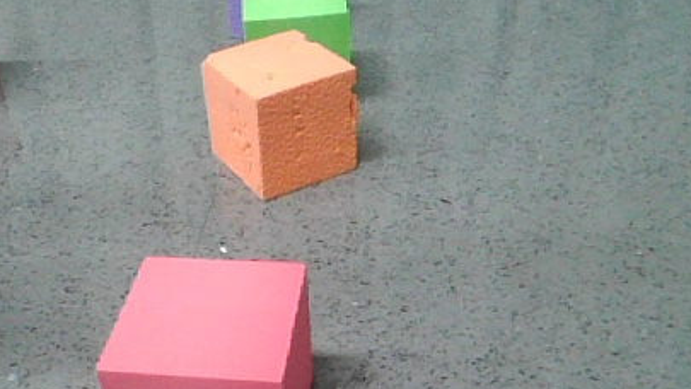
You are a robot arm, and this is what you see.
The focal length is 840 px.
Q: Would the notched block located at (280, 96) go between two walls 3cm apart? Reply YES or NO.
A: NO
Q: I want to know how far the pink cube located at (205, 369) is from the camera.
A: 27.0cm
Q: How far off is the pink cube located at (205, 369) from the notched block located at (280, 96)?
A: 18.9cm
